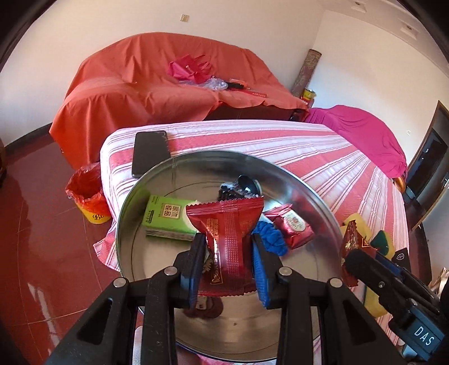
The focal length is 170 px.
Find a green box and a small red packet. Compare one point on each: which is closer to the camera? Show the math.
Green box: at (165, 219), depth ≈ 18.8 cm
Small red packet: at (292, 227), depth ≈ 22.3 cm
Depths: 18.8 < 22.3
Answer: green box
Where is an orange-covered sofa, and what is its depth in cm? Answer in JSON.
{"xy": [154, 84], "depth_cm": 92.4}
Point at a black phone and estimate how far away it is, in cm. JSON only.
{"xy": [150, 153], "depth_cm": 30.2}
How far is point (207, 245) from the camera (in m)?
0.11
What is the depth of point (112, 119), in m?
0.62
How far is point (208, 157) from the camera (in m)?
0.25
